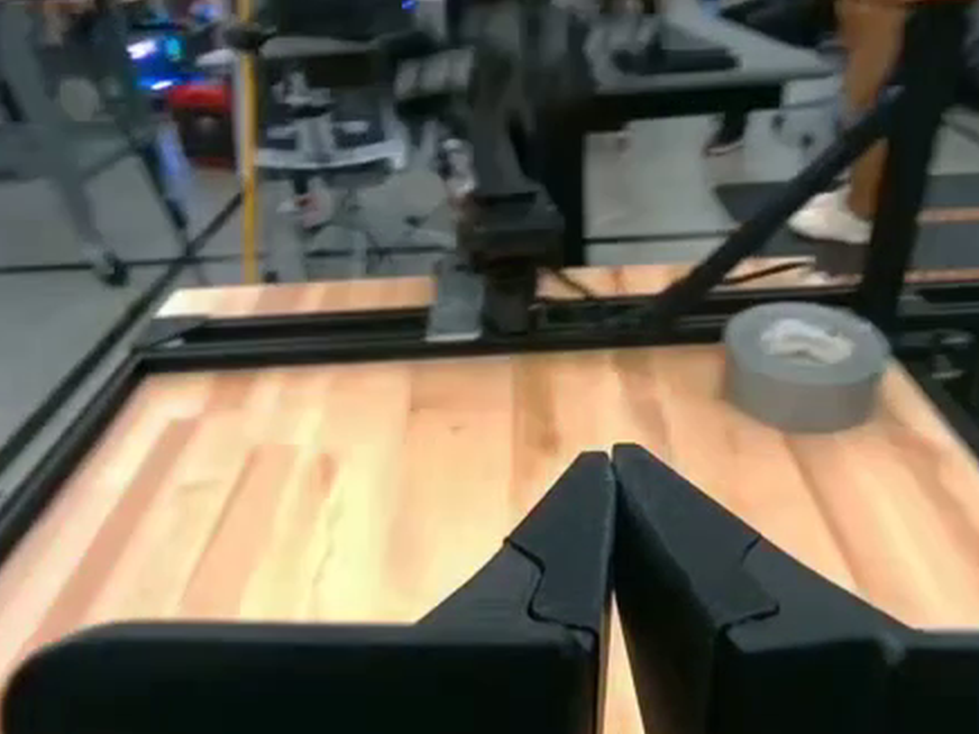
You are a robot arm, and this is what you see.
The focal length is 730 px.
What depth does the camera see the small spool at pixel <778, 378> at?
593 mm
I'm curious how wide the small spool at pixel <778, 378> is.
125 mm
